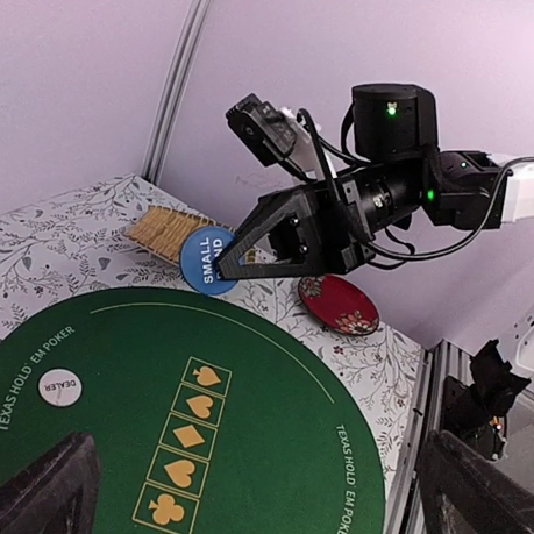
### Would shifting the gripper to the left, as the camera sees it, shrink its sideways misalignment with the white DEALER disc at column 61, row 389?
yes

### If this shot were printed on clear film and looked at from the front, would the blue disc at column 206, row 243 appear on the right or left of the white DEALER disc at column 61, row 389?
right

